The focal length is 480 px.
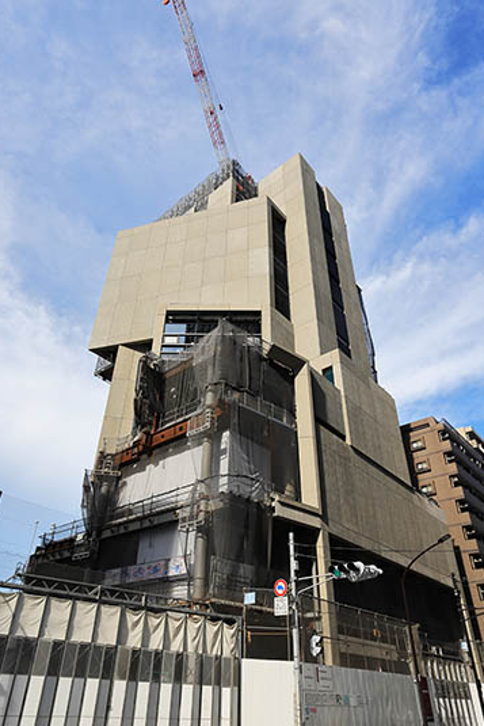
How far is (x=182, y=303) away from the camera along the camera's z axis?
44.9 metres

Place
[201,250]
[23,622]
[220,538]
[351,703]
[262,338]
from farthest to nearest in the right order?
[201,250], [262,338], [220,538], [351,703], [23,622]

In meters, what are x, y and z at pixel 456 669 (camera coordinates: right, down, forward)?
(13.97, 19.98, 30.91)

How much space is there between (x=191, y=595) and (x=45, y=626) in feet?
37.0

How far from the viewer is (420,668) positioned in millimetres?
26557

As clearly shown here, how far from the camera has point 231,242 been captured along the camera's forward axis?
49.4 meters

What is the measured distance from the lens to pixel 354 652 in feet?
76.3

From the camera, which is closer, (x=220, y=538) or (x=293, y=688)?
(x=293, y=688)

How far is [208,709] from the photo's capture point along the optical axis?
57.3ft

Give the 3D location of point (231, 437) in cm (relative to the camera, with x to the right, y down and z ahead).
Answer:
(-70, 473, 3013)

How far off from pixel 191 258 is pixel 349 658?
124 ft

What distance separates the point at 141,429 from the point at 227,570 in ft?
49.4

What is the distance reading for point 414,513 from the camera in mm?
45074

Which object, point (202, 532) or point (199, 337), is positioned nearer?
point (202, 532)

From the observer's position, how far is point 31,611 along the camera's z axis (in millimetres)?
15119

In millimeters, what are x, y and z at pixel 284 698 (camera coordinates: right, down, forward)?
(1595, 12718, 17837)

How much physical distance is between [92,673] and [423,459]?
227ft

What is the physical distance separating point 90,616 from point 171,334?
28309mm

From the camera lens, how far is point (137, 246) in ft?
172

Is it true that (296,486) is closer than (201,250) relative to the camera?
Yes

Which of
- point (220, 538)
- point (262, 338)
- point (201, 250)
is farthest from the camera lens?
point (201, 250)

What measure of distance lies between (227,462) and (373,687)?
13541 mm

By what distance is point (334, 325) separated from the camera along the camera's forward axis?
162 feet
